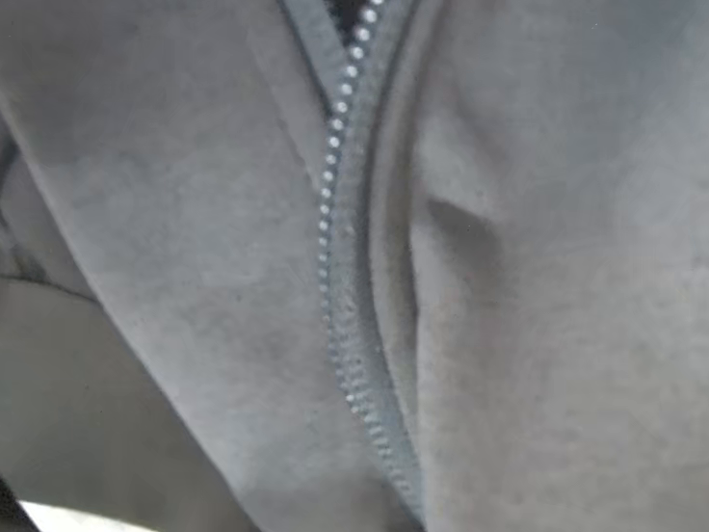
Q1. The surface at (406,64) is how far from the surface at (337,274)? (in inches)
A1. Looks like 0.9 inches.

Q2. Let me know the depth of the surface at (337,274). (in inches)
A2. It's about 3.1 inches away.

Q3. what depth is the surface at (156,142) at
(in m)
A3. Looks like 0.092 meters.

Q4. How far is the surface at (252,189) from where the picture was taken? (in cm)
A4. It's roughly 8.7 centimeters from the lens.

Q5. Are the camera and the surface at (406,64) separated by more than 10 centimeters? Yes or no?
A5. No.

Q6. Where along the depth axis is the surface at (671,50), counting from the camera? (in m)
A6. The camera is 0.066 meters from the surface at (671,50).

